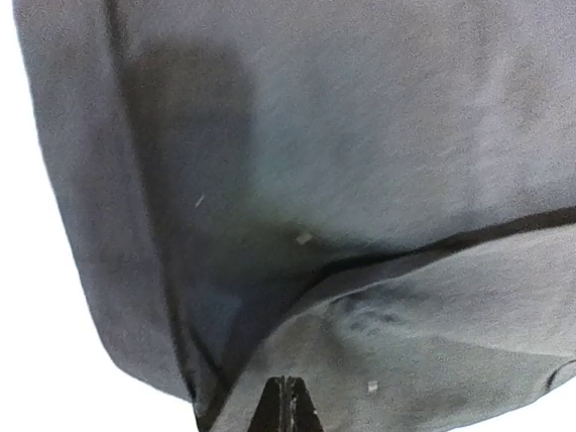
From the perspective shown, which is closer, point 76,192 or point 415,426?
point 76,192

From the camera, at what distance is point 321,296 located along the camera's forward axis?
0.360ft

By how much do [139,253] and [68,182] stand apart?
33 mm

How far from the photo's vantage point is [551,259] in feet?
0.378

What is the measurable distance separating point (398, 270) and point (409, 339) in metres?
0.036

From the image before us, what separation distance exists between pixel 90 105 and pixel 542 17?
151mm

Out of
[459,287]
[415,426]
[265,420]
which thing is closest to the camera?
[265,420]

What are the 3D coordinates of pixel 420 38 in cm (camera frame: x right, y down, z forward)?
(3.9, -5.2, 8.7)

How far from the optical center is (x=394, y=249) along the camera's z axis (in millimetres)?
111

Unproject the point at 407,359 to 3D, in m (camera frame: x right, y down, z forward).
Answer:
(0.050, 0.060, 0.129)

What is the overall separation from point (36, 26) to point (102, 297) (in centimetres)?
9.2

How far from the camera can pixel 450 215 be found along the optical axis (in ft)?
0.359

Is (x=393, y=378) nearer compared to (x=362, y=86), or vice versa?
(x=362, y=86)

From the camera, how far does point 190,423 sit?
0.497 feet

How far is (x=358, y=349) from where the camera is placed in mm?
122

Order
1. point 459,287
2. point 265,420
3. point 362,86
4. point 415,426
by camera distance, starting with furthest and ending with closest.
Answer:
point 415,426 > point 459,287 > point 362,86 > point 265,420

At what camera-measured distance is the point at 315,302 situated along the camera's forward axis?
11.0 cm

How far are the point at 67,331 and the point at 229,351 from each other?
77 millimetres

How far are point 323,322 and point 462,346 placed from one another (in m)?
0.072

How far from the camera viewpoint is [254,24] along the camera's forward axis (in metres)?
0.081

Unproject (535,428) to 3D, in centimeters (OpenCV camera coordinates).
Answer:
(22.5, 19.2, 21.4)

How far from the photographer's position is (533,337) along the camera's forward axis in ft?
0.416
